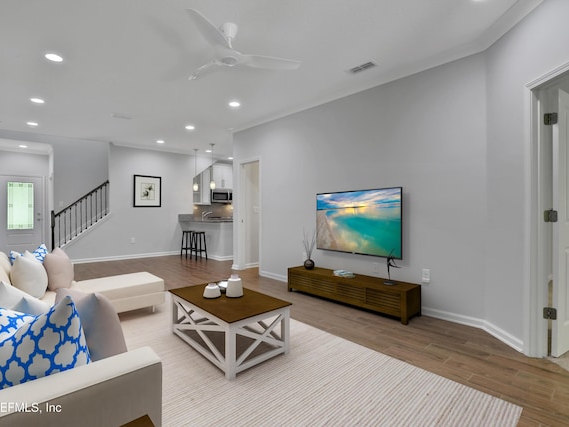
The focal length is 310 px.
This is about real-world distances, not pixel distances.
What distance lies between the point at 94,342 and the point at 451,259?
322cm

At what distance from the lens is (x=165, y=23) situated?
2.60 m

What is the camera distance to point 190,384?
2.05 meters

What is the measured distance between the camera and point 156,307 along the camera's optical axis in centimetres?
364

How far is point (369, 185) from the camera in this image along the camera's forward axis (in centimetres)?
396

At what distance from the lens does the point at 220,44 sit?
2.51 metres

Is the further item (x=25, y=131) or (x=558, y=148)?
(x=25, y=131)

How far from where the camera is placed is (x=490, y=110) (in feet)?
9.84

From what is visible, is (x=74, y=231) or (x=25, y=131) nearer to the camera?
(x=25, y=131)

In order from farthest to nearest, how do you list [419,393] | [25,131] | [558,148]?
[25,131] > [558,148] > [419,393]

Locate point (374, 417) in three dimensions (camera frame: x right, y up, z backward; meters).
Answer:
(0.51, -1.16, -1.77)

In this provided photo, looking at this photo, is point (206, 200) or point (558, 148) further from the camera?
point (206, 200)

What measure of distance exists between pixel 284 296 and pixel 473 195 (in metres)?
2.50

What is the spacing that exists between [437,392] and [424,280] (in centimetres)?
160

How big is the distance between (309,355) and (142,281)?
207 cm

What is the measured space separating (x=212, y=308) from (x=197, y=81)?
2.81 metres

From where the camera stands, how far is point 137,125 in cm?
573

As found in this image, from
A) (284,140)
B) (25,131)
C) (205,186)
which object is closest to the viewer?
(284,140)

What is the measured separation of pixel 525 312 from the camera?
255 cm

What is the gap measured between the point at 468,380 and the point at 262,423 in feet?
4.80

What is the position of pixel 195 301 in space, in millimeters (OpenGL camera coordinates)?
(-747, -735, -2533)

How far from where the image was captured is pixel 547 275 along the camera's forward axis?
2519 mm

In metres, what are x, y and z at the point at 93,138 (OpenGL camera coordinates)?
(-4.30, 1.69, -6.71)
